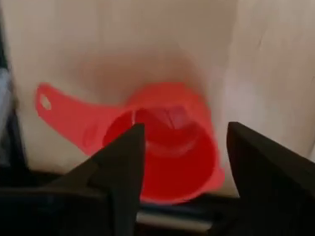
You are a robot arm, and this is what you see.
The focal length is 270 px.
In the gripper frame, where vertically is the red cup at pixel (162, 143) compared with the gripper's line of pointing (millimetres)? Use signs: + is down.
77
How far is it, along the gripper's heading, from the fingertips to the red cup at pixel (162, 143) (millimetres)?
112
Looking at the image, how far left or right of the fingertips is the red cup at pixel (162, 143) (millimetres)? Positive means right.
-8
